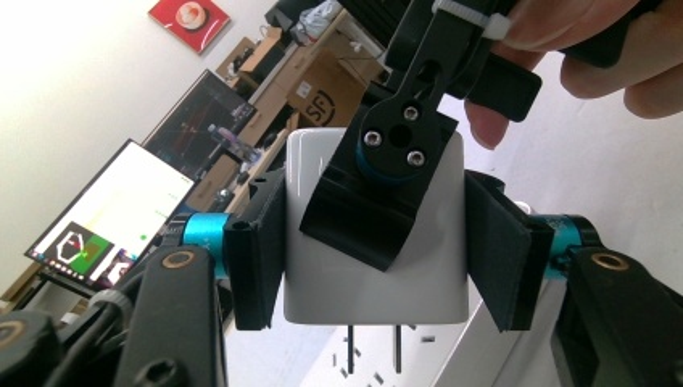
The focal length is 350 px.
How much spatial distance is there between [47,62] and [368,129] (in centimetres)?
340.3

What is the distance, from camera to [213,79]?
5.876 feet

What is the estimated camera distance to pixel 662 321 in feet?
0.169

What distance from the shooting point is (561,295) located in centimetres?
14.9

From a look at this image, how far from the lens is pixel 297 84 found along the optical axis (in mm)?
2620

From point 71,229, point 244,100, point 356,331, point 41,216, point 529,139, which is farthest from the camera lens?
point 41,216

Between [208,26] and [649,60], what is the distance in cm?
351.5

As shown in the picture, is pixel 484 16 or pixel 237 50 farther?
pixel 237 50

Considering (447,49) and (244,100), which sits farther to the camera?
(244,100)

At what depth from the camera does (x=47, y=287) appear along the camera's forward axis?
8.000ft

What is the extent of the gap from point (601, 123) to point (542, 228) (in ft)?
0.571

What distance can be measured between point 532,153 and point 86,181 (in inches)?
122.06

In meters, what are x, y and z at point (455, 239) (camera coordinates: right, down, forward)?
(0.028, 0.011, 0.087)

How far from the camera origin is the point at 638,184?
157mm

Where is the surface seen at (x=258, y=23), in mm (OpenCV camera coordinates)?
(-776, -1580, 3238)

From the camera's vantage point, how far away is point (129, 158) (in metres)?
1.565

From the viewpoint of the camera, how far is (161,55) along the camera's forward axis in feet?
9.443

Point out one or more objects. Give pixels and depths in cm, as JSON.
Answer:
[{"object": "white power strip", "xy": [467, 355], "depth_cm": 14.5}, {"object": "lit monitor", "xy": [113, 213], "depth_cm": 152.0}, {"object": "white charger", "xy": [374, 295], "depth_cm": 8.8}]
